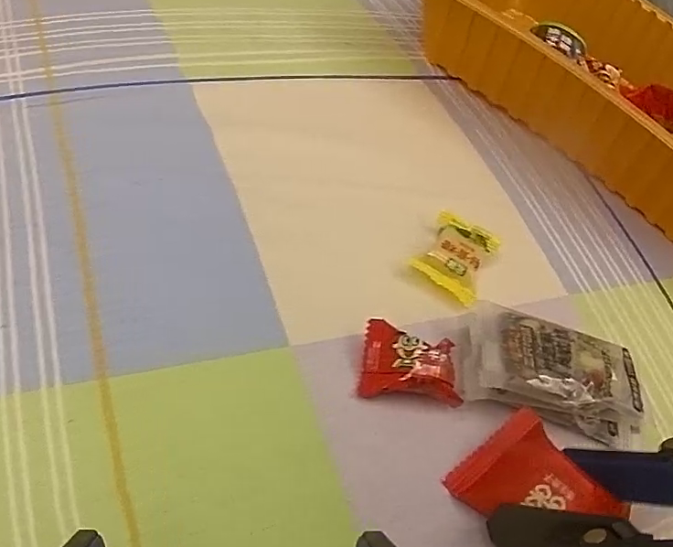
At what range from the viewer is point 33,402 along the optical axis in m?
0.213

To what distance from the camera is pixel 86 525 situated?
0.191 metres

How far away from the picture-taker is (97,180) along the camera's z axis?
288 mm

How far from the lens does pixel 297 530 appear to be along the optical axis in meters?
0.209

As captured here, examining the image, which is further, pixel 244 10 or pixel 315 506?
pixel 244 10

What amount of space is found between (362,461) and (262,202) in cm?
12.8

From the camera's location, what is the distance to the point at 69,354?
9.00 inches

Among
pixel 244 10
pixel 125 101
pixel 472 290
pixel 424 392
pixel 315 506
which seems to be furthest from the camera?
pixel 244 10

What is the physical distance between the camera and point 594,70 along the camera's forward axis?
17.67 inches

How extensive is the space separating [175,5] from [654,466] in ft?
1.202

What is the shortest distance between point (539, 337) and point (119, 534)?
175mm

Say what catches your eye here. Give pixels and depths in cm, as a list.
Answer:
- tray (553, 102): 37.5 cm

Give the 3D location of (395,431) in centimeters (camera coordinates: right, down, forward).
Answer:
(2.2, 5.7, 24.4)

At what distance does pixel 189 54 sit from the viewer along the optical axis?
369 millimetres

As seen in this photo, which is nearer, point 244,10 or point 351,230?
point 351,230

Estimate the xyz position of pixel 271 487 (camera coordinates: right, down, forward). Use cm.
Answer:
(-2.1, 7.0, 21.7)

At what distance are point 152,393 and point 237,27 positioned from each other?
260mm

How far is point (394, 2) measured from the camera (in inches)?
18.83
